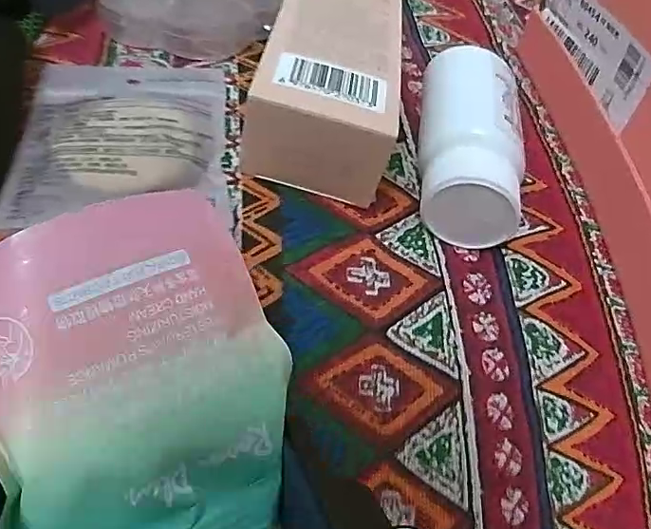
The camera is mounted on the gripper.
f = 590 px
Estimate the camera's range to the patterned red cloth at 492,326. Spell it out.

twenty-one centimetres

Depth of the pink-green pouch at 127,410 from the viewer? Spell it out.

nine centimetres

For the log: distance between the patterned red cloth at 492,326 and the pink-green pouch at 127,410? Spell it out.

sixteen centimetres

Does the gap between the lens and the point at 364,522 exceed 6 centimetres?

yes

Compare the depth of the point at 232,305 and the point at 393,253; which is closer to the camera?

the point at 232,305

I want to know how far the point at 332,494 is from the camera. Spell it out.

nine centimetres

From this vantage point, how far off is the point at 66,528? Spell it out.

nine centimetres

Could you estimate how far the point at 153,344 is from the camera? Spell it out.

ten centimetres

